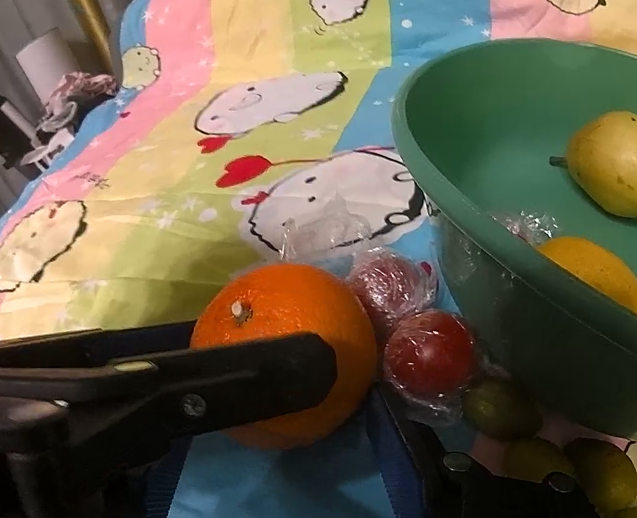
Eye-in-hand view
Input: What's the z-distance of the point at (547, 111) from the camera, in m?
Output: 0.180
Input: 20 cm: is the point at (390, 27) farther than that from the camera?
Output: Yes
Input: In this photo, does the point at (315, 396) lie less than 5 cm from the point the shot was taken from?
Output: No
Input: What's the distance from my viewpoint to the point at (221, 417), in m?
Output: 0.071
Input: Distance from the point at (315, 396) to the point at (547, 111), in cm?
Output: 20.6
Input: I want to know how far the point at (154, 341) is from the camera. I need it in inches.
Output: 5.2
